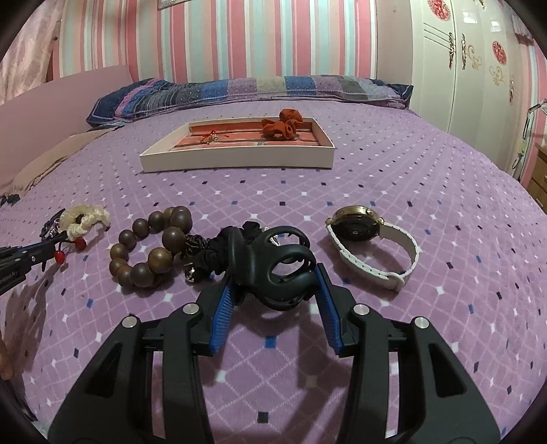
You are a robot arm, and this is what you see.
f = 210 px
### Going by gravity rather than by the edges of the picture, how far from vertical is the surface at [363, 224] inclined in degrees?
2

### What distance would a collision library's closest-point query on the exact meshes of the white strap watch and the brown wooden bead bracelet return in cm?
11.0

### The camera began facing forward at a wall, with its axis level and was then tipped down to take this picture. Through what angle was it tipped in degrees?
39

